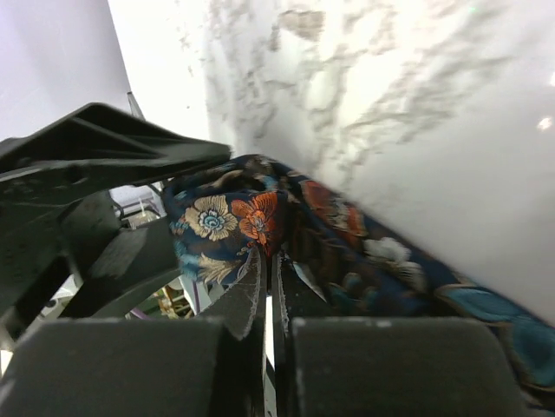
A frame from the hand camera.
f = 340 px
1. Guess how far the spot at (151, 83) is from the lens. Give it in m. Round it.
0.39 meters.
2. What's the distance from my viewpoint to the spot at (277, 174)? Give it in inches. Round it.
6 inches.
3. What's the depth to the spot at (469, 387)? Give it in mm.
30 millimeters.
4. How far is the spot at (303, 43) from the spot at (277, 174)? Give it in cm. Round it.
6 centimeters.
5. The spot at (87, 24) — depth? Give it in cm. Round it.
53 centimeters.
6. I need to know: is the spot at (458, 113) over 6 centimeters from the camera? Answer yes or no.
Yes.
